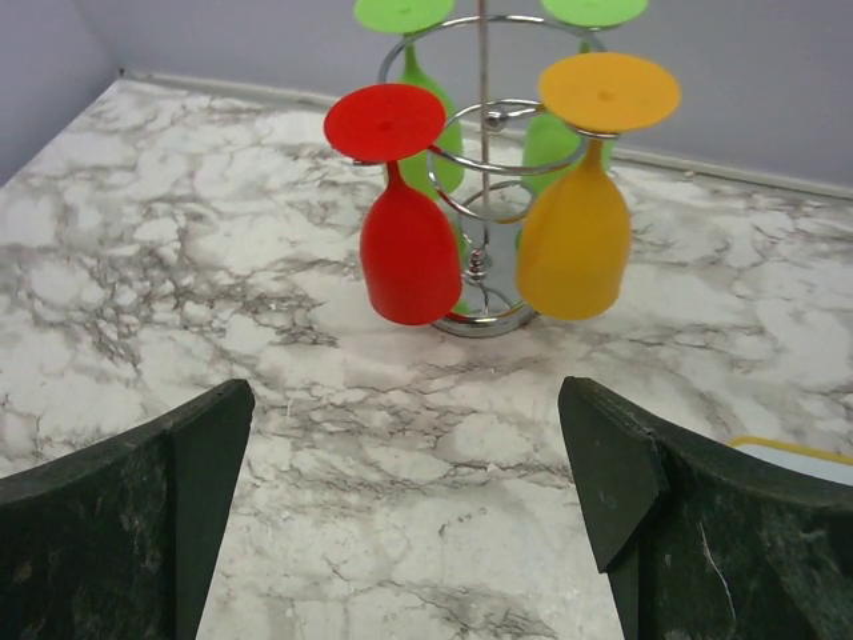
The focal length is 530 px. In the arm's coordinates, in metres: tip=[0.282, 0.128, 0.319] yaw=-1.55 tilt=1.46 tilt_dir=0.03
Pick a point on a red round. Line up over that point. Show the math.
Red round: at (383, 123)
Spot straight below the gripper: (453, 562)
Gap right in the picture ≈ -0.023 m
Gap up in the picture ≈ 0.213 m
Picture right, in the arm's axes = (cos(yaw), sin(yaw)) = (cos(-1.55), sin(-1.55)) = (0.021, -1.000)
Picture up, in the arm's axes = (-sin(yaw), cos(yaw)) = (1.000, 0.021)
Move = gap right * picture right + gap up * picture up = -0.023 * (0.021, -1.000) + 0.213 * (1.000, 0.021) = (0.213, 0.027) m
Goal = tip + move = (0.282, 0.128) + (0.213, 0.027) = (0.495, 0.155) m
Length of the move = sqrt(0.213^2 + 0.027^2) = 0.215 m
Lined up already (within 0.02 m)? 0.215 >= 0.02, so no
